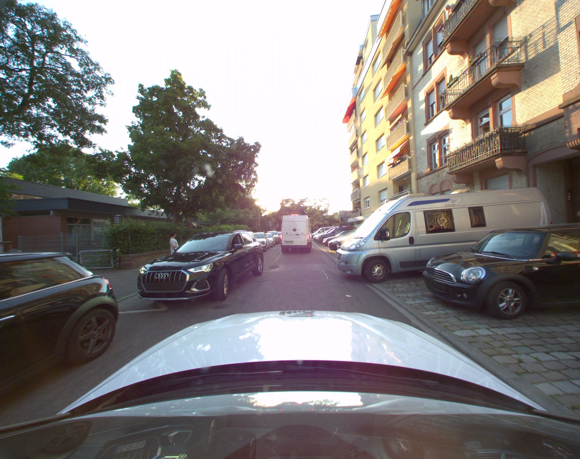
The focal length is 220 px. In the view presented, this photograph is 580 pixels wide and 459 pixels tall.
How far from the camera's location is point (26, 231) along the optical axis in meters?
13.7

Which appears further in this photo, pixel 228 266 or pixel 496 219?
pixel 496 219

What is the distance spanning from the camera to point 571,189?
8151 mm

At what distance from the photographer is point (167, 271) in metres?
4.34

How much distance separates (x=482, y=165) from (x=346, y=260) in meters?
8.58

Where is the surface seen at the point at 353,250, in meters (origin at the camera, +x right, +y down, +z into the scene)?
(1.76, 0.67, 6.44)

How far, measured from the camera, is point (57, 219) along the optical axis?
44.9 feet

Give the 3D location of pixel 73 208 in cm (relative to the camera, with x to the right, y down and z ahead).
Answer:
(-1386, -121, 1366)

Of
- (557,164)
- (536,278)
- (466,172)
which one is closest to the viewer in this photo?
(536,278)

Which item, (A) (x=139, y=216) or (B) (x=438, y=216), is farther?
(A) (x=139, y=216)

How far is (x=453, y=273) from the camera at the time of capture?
3.93 meters

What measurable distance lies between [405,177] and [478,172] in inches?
297

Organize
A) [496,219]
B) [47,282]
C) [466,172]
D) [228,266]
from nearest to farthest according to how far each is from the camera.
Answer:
[47,282] < [228,266] < [496,219] < [466,172]

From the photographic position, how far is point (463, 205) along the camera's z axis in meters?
6.27

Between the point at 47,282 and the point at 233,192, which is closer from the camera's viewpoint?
the point at 47,282

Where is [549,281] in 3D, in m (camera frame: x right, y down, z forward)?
(4.04, 0.82, 3.42)

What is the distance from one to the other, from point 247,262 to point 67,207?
1447 cm

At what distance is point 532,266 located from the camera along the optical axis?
3.42 metres

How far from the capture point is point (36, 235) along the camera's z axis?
44.8 ft

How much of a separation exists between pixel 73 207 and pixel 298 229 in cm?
1422

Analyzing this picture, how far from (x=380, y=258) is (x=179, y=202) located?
618 inches

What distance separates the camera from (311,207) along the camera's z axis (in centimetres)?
6996

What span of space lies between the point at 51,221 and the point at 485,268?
21.0 m
